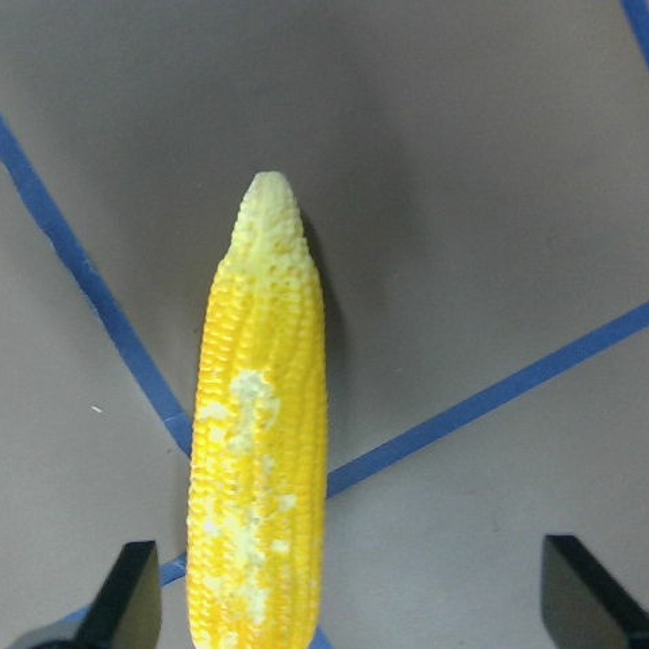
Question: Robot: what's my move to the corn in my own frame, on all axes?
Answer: 25 millimetres left; 10 millimetres up; 55 millimetres forward

